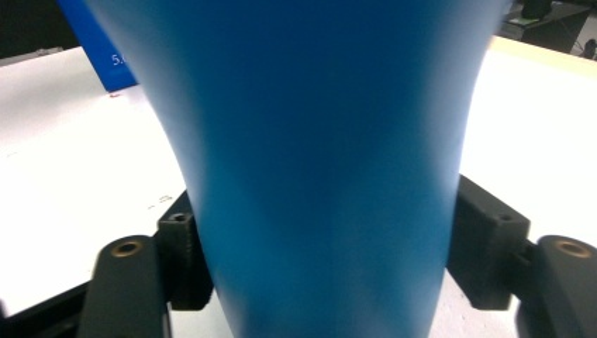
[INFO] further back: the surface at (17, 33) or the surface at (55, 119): The surface at (17, 33)
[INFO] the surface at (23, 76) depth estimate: 39.1 cm
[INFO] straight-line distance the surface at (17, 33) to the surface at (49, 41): 11.7 cm
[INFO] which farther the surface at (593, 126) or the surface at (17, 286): The surface at (593, 126)
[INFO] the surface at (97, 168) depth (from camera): 22.6 cm
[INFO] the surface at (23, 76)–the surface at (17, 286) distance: 36.3 cm
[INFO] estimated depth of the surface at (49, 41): 151.0 cm
